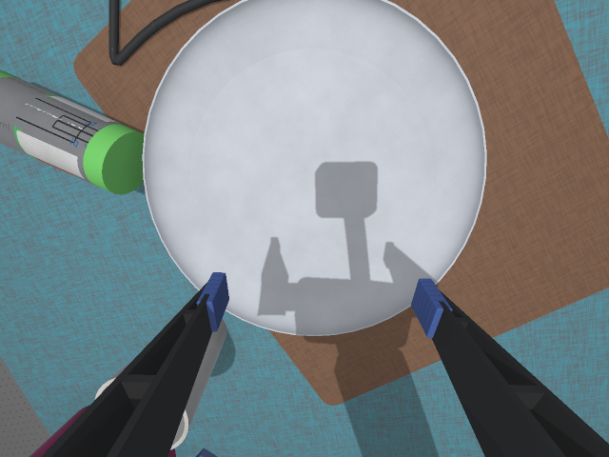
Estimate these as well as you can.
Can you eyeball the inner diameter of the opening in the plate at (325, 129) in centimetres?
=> 28
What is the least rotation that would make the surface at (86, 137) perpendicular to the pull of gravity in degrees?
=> 28
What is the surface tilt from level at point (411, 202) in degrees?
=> 0
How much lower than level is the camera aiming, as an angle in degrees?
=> 75
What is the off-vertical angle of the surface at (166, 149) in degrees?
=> 56
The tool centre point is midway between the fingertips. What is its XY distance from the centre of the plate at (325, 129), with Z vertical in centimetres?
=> 4
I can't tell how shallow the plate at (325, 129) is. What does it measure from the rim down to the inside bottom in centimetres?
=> 2
